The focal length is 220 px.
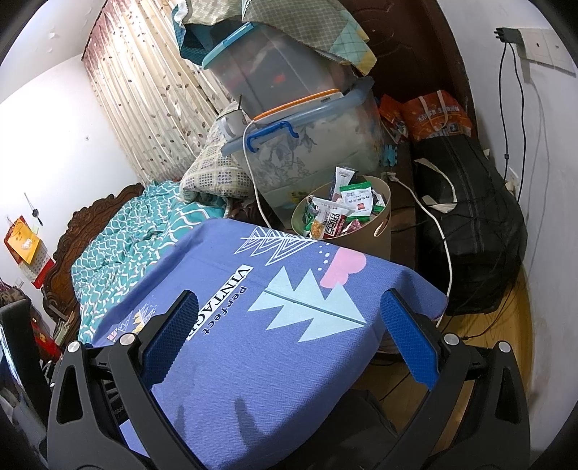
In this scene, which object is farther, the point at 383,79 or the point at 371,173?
the point at 383,79

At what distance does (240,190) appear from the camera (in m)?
0.776

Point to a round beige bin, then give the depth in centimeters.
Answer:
(380, 231), 38.6 centimeters

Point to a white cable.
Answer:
[251,175]

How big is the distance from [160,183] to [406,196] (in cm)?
233.7

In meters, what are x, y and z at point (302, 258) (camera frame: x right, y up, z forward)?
(0.021, -0.041, 0.335)

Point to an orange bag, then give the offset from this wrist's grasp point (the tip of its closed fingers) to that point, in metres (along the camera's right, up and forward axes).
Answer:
(434, 115), offset (0.741, 0.632, 0.715)

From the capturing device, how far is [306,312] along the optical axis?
25.6cm

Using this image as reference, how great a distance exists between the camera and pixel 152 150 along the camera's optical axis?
1802 millimetres

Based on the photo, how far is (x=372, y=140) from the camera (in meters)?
0.566

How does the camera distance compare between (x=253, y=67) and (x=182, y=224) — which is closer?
(x=253, y=67)

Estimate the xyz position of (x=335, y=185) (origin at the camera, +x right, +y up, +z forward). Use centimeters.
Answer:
(10.4, 10.5, 49.0)

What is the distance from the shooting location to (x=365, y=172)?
568mm

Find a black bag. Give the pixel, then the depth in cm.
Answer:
[469, 224], 47.6 cm

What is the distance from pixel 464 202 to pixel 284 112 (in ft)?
1.896

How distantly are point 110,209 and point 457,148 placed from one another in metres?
2.831

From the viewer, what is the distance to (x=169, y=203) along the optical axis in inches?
58.36

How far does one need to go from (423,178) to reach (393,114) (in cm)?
52.3

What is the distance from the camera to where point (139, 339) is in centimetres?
6.6

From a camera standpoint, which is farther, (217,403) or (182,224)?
(182,224)

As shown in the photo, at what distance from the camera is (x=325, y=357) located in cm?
19.8
